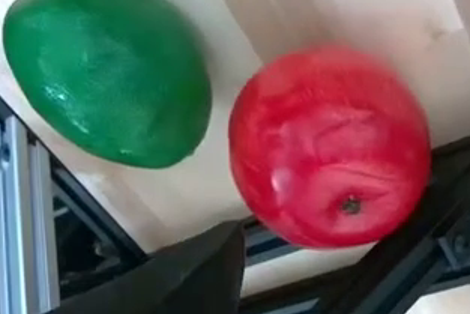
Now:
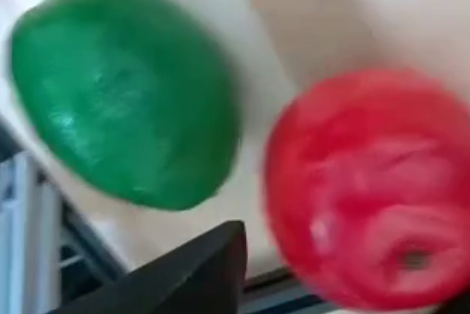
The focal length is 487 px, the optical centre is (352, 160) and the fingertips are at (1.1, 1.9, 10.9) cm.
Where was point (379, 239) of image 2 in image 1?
[325, 191]
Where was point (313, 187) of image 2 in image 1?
[270, 149]
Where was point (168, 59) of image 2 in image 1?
[147, 42]
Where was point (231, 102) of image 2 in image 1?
[203, 76]
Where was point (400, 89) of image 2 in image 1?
[342, 68]
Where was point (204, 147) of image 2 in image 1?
[181, 116]
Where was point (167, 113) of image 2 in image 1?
[147, 88]
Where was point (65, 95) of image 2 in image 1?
[57, 73]
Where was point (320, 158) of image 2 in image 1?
[276, 125]
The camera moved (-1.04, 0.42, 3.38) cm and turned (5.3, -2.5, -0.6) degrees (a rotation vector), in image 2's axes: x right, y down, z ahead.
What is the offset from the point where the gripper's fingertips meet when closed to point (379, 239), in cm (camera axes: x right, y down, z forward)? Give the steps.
Same point in image 1: (325, 191)
Lens distortion: small
With the camera's turn undone = (325, 191) rotated by (-5.3, 2.5, 0.6) degrees = (346, 236)
Parallax in x = 346 - 379 = -33 px
Pixels from centre = 346 - 352 = -6 px
Depth = (focal length * move right - pixels from centre * move ahead) / parallax = (487 * (-1.04) - (-6) * 3.38) / (-33) = (-506.48 - (-20.28)) / (-33) = -486.2 / (-33) = 14.7 cm
Right of the camera = (x - centre x) * depth / focal length = (379 - 352) * 14.7 / 487 = 0.8 cm
Down from the camera = (y - centre y) * depth / focal length = (239 - 160) * 14.7 / 487 = 2.4 cm
From the fingertips = (right, down, depth) - fingertips = (0.8, 2.4, 14.7) - (1.1, 1.9, 10.9) = (-0.3, 0.5, 3.8) cm
Is that point where the fingertips would close? no
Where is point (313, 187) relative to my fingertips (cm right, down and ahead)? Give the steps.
Same point in image 1: (270, 149)
Lens distortion: small
With the camera's turn undone = (270, 149) rotated by (-5.3, 2.5, 0.6) degrees = (291, 193)
Parallax in x = 291 - 313 = -22 px
Pixels from centre = 291 - 352 = -61 px
Depth = (focal length * move right - pixels from centre * move ahead) / parallax = (487 * (-1.04) - (-61) * 3.38) / (-22) = (-506.48 - (-206.18)) / (-22) = -300.3 / (-22) = 13.7 cm
Right of the camera = (x - centre x) * depth / focal length = (313 - 352) * 13.7 / 487 = -1.1 cm
Down from the camera = (y - centre y) * depth / focal length = (187 - 160) * 13.7 / 487 = 0.8 cm
From the fingertips = (right, down, depth) - fingertips = (-1.1, 0.8, 13.7) - (1.1, 1.9, 10.9) = (-2.2, -1.1, 2.8) cm
Is that point where the fingertips would close? no
